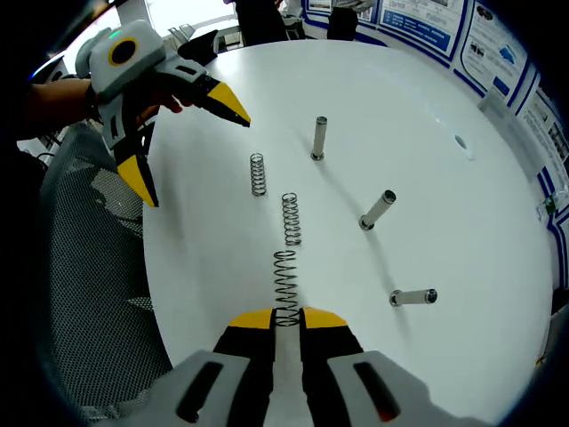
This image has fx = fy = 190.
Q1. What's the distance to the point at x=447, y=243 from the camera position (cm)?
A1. The camera is separated from the point at x=447, y=243 by 16.9 centimeters.

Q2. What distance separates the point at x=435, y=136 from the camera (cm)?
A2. The distance between the lens and the point at x=435, y=136 is 24.5 centimeters.

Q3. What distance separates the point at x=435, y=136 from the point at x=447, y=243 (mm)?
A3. The segment joining the point at x=435, y=136 and the point at x=447, y=243 has a length of 214 millimeters.

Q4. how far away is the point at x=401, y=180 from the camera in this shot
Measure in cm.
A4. The camera is separated from the point at x=401, y=180 by 20.4 centimeters.

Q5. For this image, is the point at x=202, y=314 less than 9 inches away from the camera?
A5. Yes

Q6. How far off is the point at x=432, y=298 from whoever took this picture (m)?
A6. The estimated depth of the point at x=432, y=298 from the camera is 0.098 meters.

